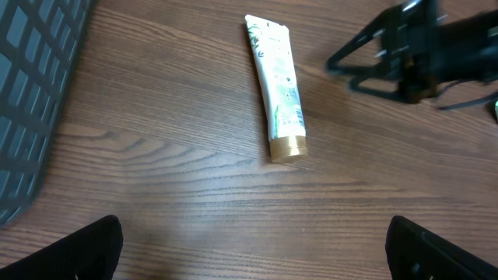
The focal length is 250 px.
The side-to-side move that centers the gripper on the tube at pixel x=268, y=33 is 0.026 meters right.
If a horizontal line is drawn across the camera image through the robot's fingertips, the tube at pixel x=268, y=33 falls above it.
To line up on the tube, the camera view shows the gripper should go up.
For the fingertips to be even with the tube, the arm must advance 0.314 meters.
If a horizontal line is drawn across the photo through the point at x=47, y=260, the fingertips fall above it.
